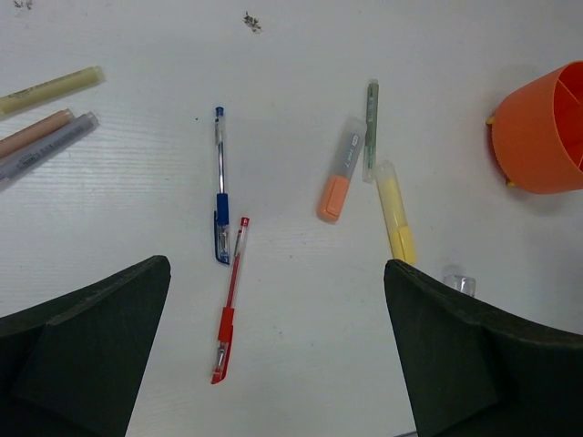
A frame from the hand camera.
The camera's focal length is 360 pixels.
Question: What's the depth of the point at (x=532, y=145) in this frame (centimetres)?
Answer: 40.5 centimetres

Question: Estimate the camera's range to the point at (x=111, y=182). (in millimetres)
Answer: 300 millimetres

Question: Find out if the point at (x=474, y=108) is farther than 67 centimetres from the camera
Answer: no

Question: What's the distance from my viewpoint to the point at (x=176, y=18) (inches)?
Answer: 13.3 inches

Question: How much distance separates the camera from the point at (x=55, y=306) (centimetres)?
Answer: 9.0 centimetres

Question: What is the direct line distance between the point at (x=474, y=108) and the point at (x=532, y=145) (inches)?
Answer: 3.7 inches

